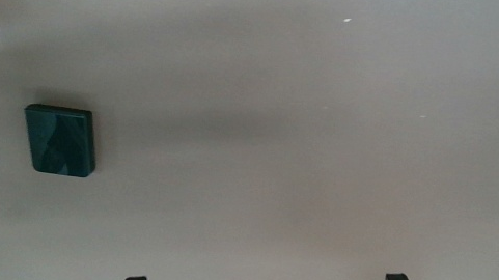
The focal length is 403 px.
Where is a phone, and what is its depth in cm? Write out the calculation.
Position in the image: (62, 141)
Opposite edges: (28, 140), (93, 140)
Size in the image = 93 − 28 = 65 px
Actual size ≈ 7.6 cm
Depth = focal length × actual size / size in the image = 403 × 7.6 / 65 = 47.1 cm
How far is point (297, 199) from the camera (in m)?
0.500
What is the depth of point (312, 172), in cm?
48.4
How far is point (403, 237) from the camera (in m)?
0.512
